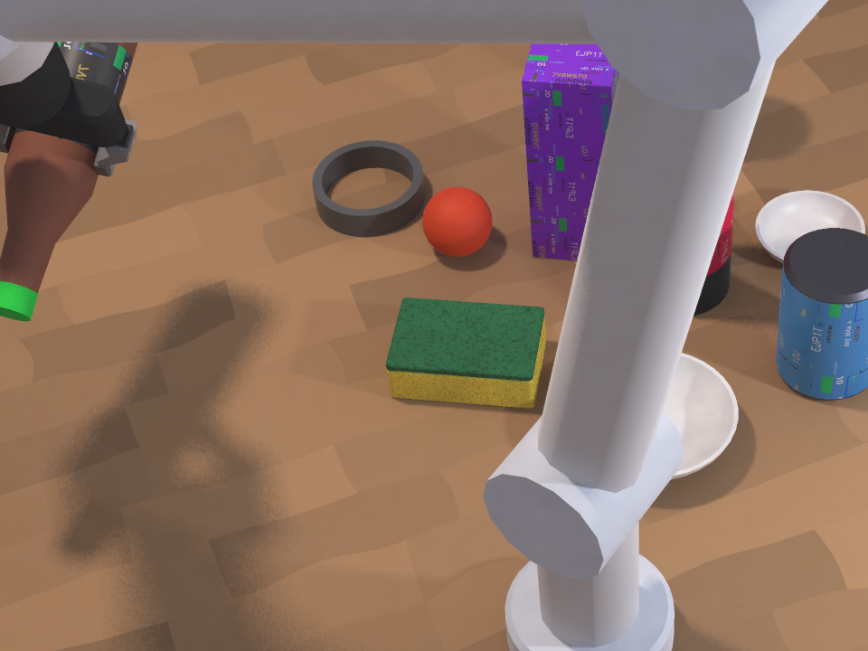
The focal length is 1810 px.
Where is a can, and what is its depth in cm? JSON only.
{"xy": [825, 315], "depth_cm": 125.0}
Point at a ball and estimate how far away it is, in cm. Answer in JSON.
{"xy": [457, 221], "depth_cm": 141.1}
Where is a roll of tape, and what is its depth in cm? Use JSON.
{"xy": [372, 217], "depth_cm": 145.9}
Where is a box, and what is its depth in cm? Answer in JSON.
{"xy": [564, 140], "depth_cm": 134.5}
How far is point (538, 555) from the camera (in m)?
1.075
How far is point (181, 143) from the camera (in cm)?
157.5
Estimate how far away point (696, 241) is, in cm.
85.3
